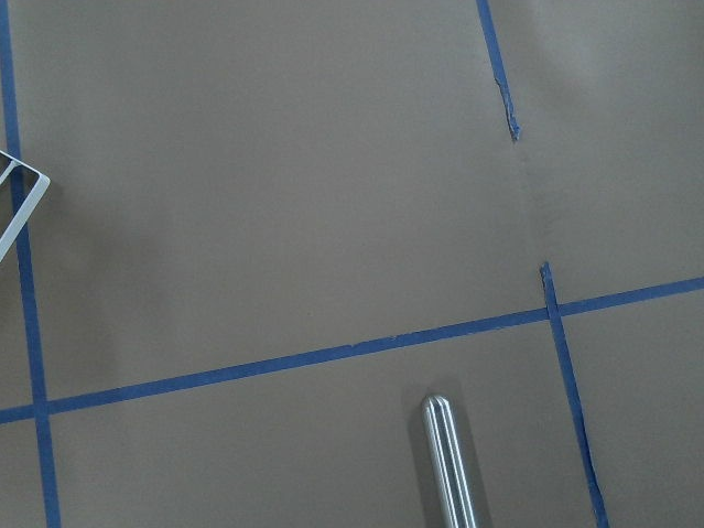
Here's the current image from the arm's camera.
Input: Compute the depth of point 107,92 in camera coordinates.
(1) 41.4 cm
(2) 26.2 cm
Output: 1
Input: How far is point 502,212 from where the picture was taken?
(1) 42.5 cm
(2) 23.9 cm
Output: 1
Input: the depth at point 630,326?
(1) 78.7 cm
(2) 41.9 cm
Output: 2
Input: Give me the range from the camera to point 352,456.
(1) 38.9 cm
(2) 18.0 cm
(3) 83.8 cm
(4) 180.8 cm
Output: 1
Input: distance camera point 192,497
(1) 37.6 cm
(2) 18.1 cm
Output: 1
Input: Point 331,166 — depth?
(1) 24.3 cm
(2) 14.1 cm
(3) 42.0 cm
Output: 3
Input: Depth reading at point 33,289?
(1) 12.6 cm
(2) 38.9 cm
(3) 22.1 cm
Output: 2
